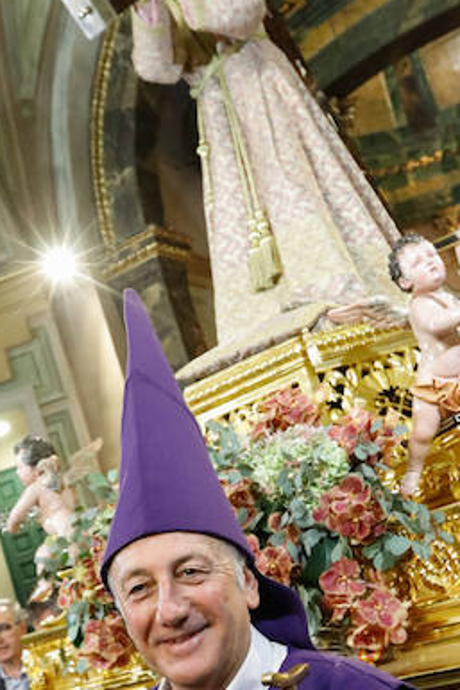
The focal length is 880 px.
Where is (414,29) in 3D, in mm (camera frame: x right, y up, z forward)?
(1740, 2936, 8578)

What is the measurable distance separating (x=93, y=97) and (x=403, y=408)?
5658 millimetres

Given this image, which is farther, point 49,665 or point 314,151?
point 314,151

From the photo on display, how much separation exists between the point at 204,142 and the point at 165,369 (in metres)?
3.64

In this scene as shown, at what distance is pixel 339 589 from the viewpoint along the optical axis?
2503 millimetres

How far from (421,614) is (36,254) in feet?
23.1

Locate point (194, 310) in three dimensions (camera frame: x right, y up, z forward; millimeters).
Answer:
(-314, 289, 7895)

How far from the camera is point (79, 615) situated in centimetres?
297

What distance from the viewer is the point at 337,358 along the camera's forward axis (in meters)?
3.62

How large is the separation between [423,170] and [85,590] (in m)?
7.72

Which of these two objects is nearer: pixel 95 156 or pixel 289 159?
pixel 289 159

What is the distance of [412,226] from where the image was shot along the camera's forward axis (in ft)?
32.3

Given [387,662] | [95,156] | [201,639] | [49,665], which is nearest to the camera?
[201,639]

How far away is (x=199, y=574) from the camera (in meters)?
1.37

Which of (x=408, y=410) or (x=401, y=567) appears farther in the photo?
(x=408, y=410)

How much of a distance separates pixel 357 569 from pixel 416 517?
27cm

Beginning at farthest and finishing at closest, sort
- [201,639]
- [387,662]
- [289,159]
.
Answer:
[289,159] → [387,662] → [201,639]

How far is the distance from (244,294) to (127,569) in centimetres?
318

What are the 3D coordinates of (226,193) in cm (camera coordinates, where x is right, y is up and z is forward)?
(-2, 80, 484)

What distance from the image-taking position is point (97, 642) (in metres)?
2.93

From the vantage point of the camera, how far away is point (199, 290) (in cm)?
819

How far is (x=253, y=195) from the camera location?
4.71m

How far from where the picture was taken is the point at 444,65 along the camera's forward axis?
9834 millimetres
